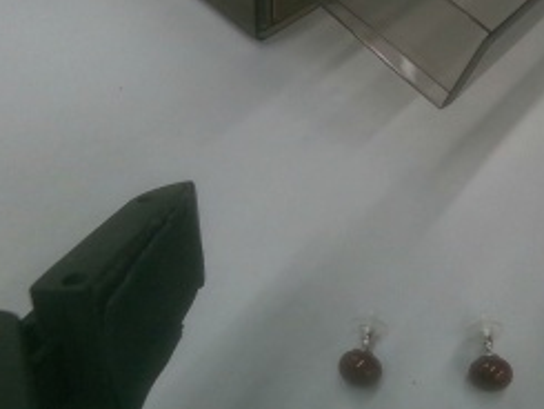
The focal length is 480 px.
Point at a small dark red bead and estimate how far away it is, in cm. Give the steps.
Location: (360, 367)
Opposite edges: (340, 367), (380, 367)
Size in the image = 380 - 340 = 40 px
True size ≈ 1.0 cm
Distance = focal length * true size / size in the image = 480 * 1.0 / 40 = 12.0 cm
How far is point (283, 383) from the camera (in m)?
0.126
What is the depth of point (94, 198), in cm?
14.7
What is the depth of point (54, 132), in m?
0.157
